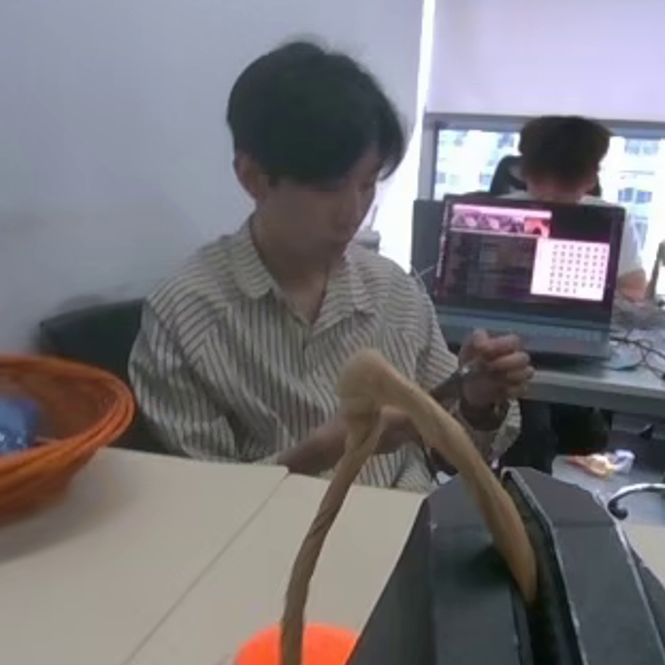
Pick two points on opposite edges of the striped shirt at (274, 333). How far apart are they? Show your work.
Real size ≈ 25.6 cm
Edges: (230, 236), (316, 424)
Size in the image = √((316 - 230)² + (424 - 236)²) = 207 px
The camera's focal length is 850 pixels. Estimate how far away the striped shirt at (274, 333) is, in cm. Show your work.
Depth = focal length · real size / size in the image = 850 · 25.6 / 207 = 105.1 cm
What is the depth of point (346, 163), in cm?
92.2
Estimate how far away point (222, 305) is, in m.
1.02
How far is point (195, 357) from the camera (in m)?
1.01
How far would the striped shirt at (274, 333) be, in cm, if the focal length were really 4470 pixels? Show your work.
Depth = focal length · real size / size in the image = 4470 · 25.6 / 207 = 552.8 cm
